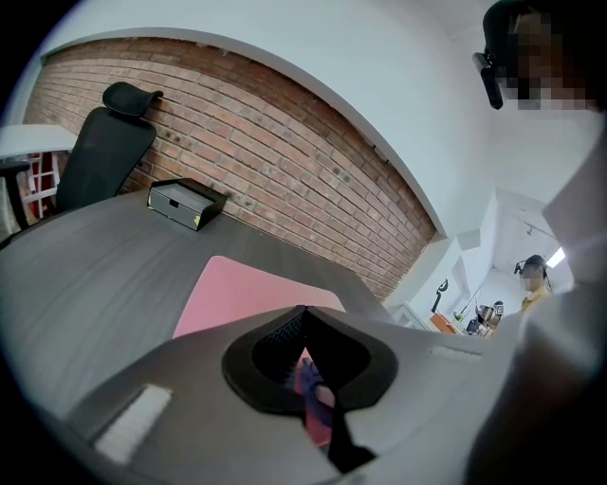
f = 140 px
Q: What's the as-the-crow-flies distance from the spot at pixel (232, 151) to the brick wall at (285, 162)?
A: About 23.5 cm.
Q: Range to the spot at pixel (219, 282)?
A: About 28.1 cm.
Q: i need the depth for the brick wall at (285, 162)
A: About 59.3 cm.
